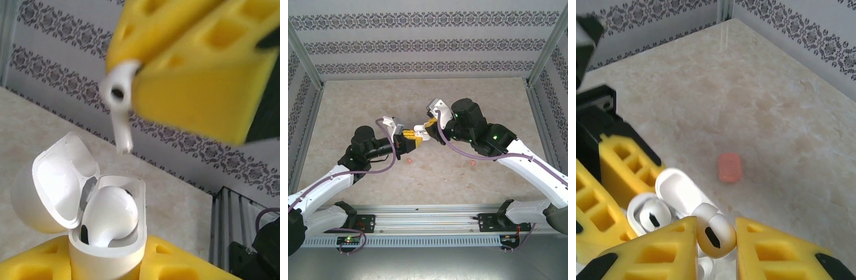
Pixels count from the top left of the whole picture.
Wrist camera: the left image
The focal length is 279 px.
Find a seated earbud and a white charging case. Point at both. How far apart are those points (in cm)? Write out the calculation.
Seated earbud: at (111, 213), depth ≈ 7.4 cm
White charging case: at (106, 266), depth ≈ 6.8 cm
Gap in the image plane ≈ 1.2 cm
Depth gap = 7.4 − 6.8 = 0.6 cm
Distance = √(gap in the image plane² + depth gap²) = √(1.2² + 0.6²) = 1.3 cm
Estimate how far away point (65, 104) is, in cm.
81.5
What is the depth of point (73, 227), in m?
0.073
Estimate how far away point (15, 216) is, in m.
0.425
